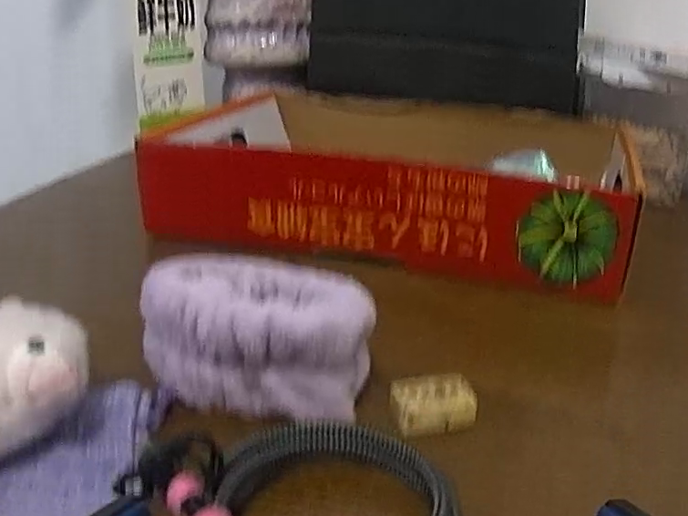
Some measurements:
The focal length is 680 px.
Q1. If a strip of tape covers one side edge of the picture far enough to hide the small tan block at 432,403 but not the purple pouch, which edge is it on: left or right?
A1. right

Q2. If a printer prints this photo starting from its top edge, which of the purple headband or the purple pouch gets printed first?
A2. the purple headband

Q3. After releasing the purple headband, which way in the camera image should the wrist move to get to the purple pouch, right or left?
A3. left

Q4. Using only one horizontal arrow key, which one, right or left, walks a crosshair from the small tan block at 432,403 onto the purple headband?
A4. left

